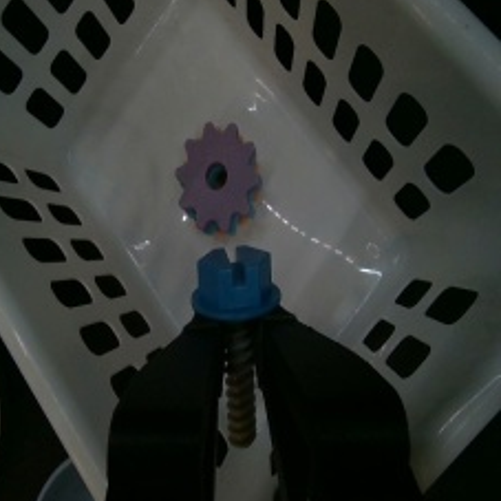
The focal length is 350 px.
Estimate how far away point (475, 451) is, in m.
0.21
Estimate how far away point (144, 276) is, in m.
0.25
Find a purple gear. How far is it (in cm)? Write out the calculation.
Pixel: (219, 177)
Edge pixels: (177, 177), (259, 177)
Apparent size = 259 - 177 = 82 px
Real size ≈ 5.3 cm
Distance from the camera = focal length × real size / apparent size = 350 × 5.3 / 82 = 22.6 cm
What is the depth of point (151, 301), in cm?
24.1
